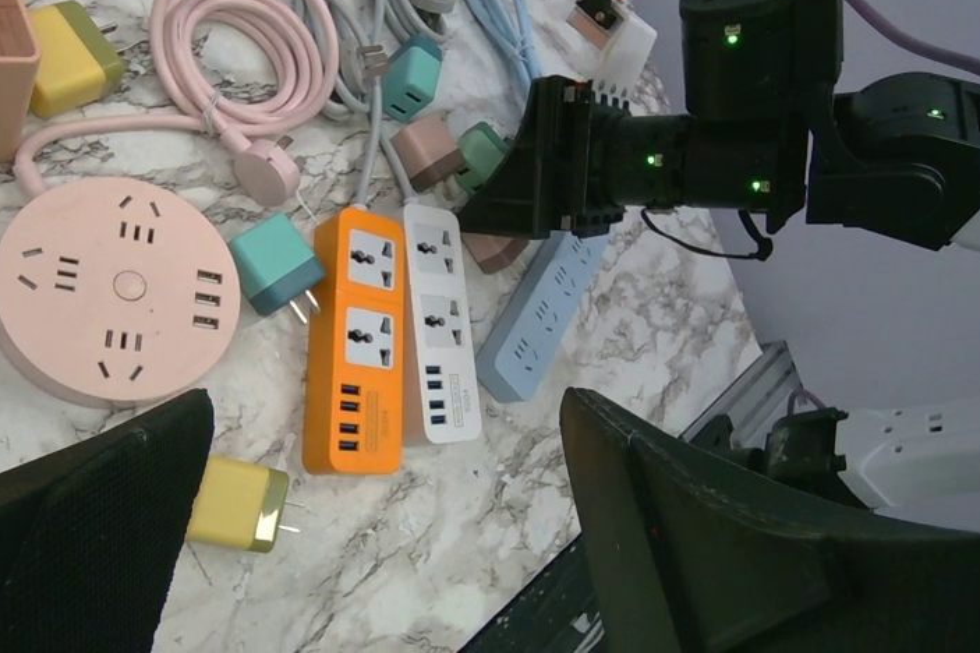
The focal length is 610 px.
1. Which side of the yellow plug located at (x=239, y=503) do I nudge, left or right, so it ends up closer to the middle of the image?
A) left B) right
A
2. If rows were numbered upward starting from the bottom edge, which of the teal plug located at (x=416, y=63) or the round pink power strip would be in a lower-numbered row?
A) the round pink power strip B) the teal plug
A
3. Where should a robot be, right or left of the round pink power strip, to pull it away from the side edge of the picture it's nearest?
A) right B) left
A
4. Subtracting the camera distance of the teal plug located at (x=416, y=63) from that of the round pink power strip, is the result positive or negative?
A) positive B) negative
B
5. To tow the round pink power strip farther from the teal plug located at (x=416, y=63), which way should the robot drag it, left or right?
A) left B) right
A
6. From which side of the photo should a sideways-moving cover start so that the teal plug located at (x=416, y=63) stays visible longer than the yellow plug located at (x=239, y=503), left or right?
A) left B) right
A
